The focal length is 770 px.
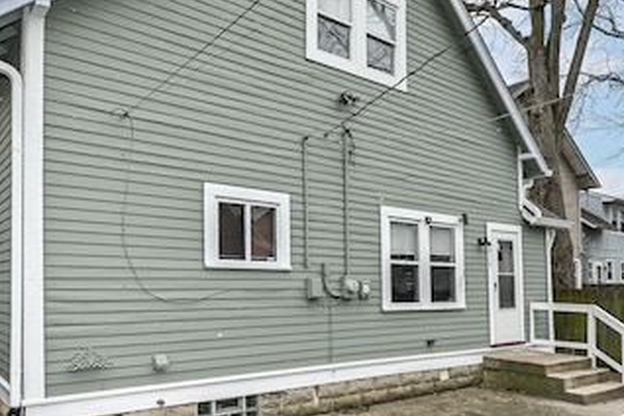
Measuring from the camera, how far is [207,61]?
25.8 feet

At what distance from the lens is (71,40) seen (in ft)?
22.6

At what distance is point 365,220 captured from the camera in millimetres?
9476

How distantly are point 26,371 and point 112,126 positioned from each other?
2.17 m

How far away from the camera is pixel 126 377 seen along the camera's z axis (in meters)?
7.10

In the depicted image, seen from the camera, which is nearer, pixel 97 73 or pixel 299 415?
pixel 97 73

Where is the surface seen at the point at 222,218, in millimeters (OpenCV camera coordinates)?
(-889, 96, 7949)

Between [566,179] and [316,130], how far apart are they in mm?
19901

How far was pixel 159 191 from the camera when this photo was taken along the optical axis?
741 cm

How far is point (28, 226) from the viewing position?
6541 mm

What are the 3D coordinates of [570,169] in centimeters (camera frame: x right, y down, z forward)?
(911, -134, 2674)

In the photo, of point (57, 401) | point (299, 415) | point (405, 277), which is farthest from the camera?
point (405, 277)

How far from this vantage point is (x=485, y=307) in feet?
36.7

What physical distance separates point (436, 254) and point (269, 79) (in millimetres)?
3624

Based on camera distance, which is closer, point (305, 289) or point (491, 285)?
point (305, 289)

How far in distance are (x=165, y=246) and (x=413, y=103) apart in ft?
14.2

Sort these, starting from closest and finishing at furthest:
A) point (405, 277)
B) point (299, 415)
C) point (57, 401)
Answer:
point (57, 401)
point (299, 415)
point (405, 277)

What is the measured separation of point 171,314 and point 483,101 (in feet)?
20.5

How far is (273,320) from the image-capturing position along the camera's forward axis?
834 centimetres

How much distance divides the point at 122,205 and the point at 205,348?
1628 millimetres

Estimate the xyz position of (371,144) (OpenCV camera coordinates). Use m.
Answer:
(0.75, -0.80, 9.60)

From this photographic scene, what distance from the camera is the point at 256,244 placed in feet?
27.1

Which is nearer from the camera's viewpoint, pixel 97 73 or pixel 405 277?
pixel 97 73
